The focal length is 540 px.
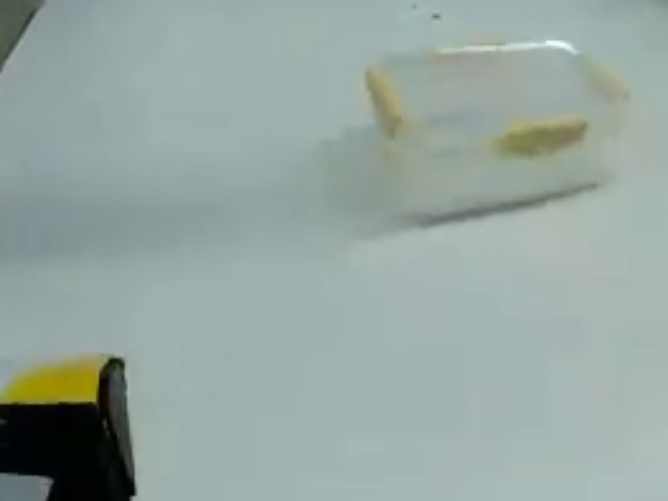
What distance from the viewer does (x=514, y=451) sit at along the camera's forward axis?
9.59 inches

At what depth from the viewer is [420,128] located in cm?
31.1

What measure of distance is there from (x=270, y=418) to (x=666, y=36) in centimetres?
63.8

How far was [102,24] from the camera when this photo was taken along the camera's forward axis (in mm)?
559

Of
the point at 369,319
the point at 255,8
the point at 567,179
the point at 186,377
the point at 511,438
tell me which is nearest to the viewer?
the point at 511,438

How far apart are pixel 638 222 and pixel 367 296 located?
201 millimetres

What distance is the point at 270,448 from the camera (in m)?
0.251

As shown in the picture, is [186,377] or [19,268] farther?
[19,268]

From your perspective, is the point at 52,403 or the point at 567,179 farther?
the point at 567,179

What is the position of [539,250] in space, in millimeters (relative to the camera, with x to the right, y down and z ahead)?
(130, 3, 330)

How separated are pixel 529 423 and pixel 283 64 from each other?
1.249ft

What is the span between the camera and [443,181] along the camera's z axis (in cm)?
33.5

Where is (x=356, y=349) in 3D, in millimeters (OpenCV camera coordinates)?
(11, 54, 288)

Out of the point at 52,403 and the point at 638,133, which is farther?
the point at 638,133

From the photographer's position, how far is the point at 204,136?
41.4 centimetres

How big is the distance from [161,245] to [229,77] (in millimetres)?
206

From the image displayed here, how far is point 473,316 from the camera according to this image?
0.981 ft

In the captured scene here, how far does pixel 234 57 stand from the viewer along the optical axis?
0.497 m

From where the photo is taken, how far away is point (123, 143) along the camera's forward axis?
406 millimetres

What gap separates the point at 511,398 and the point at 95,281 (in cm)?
24.8

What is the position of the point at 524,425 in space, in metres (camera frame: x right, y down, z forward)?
(0.090, 0.093, 0.252)

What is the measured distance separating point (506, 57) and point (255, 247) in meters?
0.240

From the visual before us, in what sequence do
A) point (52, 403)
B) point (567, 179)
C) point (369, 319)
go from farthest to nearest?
point (567, 179), point (369, 319), point (52, 403)
